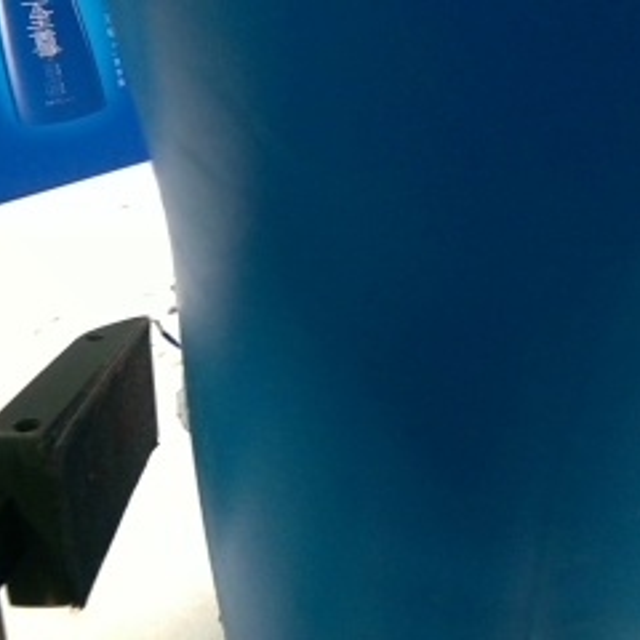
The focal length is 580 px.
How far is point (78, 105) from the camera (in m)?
0.424
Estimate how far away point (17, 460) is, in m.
0.066
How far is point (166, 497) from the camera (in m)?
0.176
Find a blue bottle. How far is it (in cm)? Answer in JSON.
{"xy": [46, 49], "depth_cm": 39.6}
